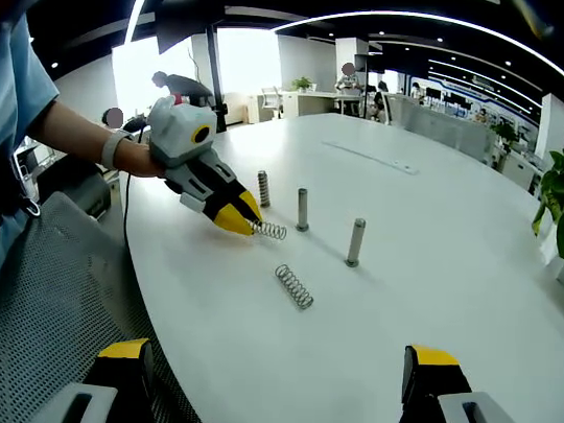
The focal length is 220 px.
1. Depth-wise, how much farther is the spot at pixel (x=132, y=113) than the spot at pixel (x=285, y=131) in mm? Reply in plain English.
2324 millimeters, approximately.
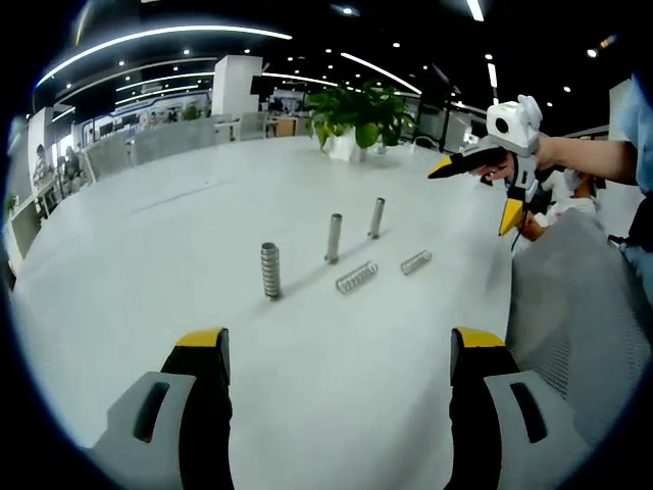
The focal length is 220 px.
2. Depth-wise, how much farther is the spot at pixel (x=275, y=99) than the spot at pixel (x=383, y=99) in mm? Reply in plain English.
4196 millimeters, approximately.
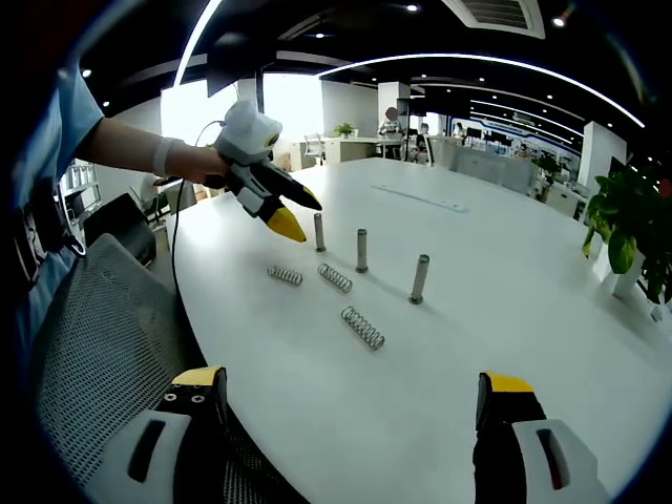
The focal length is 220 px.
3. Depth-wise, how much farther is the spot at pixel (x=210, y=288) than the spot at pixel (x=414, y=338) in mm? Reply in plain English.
67 millimeters, approximately.
